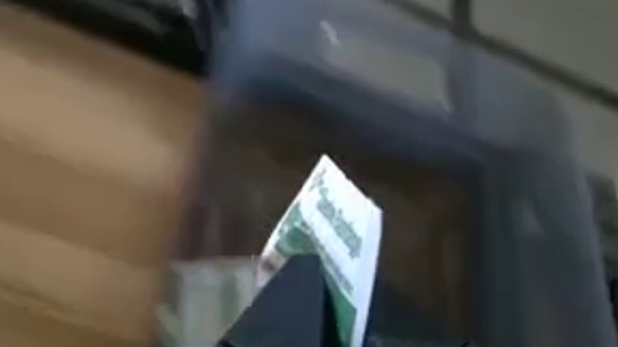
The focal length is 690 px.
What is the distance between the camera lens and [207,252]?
10.39 inches

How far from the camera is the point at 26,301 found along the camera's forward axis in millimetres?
227

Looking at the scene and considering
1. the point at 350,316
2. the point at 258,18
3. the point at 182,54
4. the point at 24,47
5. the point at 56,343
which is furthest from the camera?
the point at 182,54

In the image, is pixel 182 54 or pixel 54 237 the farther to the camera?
pixel 182 54

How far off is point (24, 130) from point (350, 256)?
206 mm

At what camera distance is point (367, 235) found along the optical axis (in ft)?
0.294

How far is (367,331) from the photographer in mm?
80

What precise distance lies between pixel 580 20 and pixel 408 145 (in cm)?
215.5

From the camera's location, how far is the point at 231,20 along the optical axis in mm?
239

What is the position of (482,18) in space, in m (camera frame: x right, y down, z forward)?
(0.498, -0.451, 2.027)

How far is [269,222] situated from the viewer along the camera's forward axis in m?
0.283

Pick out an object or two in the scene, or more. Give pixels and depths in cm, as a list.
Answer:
- grey bin (425, 162): 32.0 cm
- green-and-white strip packet (324, 228): 10.3 cm

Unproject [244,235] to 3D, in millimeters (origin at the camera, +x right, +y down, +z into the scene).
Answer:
(-26, 25, 275)

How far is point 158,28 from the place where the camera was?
0.299m

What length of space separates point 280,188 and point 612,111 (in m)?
1.959

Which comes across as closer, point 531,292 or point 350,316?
point 350,316

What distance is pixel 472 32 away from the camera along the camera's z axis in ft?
6.449
